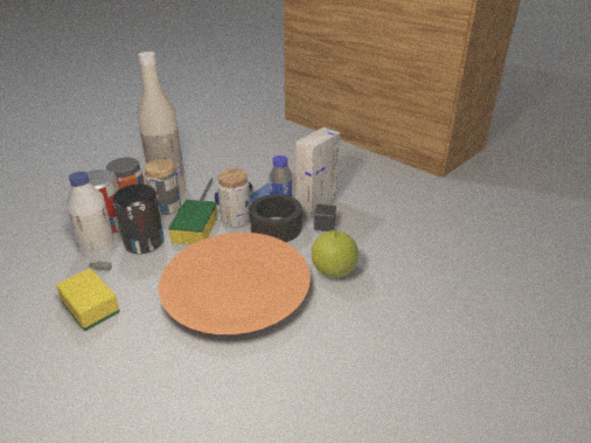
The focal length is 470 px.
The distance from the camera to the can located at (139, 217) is 81.7 cm.
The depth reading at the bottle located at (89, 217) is 80.5 cm.
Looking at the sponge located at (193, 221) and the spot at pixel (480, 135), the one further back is the spot at pixel (480, 135).
